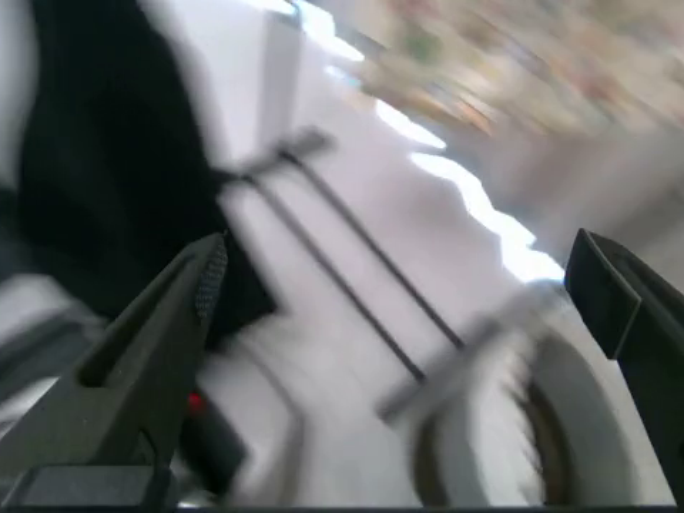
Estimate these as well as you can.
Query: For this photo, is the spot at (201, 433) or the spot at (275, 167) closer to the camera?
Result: spot at (201, 433)
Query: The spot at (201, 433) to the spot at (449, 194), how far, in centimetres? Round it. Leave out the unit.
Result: 94
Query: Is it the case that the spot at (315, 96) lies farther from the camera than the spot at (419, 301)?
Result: Yes
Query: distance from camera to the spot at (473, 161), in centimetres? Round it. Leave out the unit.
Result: 135
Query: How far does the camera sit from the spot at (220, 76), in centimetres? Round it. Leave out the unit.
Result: 138
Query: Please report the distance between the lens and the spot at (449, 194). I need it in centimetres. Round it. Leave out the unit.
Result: 136
